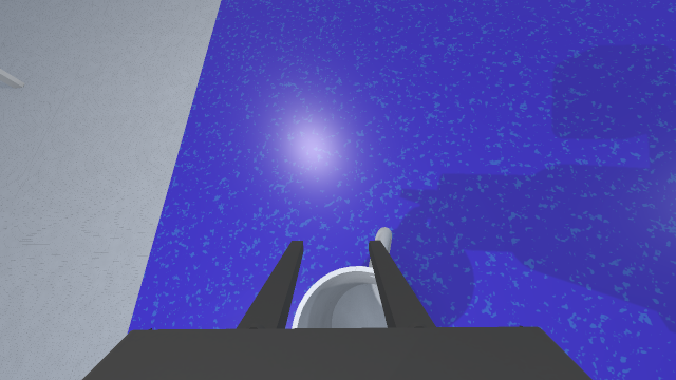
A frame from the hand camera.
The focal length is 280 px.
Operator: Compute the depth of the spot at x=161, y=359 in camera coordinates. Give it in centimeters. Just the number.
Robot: 4.7
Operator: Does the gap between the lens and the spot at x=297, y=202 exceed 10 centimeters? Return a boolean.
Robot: true
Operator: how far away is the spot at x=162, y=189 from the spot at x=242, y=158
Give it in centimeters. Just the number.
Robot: 135.2
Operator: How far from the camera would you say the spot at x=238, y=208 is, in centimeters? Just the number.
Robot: 32.0
